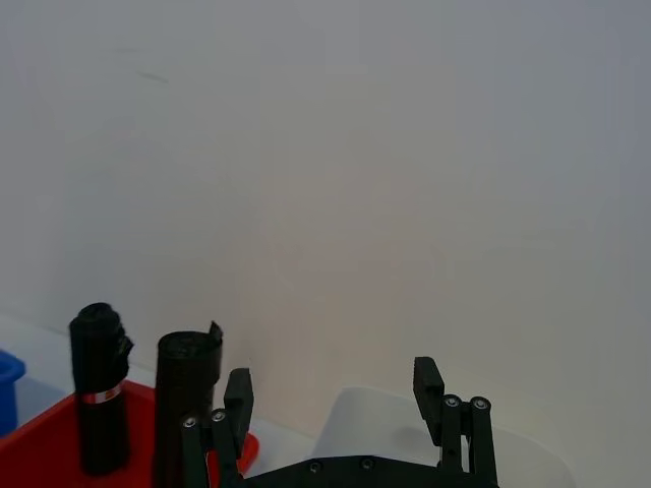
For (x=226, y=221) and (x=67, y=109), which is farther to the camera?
(x=67, y=109)

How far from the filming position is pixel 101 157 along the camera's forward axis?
1.465 feet

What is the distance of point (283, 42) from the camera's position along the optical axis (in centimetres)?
34.7

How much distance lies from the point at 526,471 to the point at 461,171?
10.01 inches

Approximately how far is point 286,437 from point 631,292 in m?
0.362

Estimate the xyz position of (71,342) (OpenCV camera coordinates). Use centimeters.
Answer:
(-20.7, 8.0, 32.7)

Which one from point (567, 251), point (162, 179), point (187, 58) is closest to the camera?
point (567, 251)

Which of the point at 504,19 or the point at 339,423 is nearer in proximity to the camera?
the point at 504,19

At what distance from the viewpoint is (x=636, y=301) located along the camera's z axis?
1.006 feet

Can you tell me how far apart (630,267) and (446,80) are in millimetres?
201

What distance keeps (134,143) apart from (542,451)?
487mm

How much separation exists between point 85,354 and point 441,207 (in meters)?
0.317

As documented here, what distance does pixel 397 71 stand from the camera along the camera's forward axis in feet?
1.058

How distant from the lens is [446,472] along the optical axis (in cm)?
11.0

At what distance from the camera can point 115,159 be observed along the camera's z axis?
441 millimetres

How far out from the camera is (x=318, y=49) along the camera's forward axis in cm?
33.9

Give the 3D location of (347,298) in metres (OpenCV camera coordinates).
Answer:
(0.023, 0.052, 0.389)

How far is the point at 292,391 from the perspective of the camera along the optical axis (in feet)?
1.451

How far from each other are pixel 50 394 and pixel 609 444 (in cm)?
56.5

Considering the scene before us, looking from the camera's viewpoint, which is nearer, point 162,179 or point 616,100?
point 616,100

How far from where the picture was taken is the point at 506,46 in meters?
0.293

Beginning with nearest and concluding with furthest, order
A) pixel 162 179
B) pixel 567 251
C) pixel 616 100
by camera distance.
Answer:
pixel 616 100, pixel 567 251, pixel 162 179

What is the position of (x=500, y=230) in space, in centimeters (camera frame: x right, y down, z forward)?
(14.5, -1.2, 32.6)
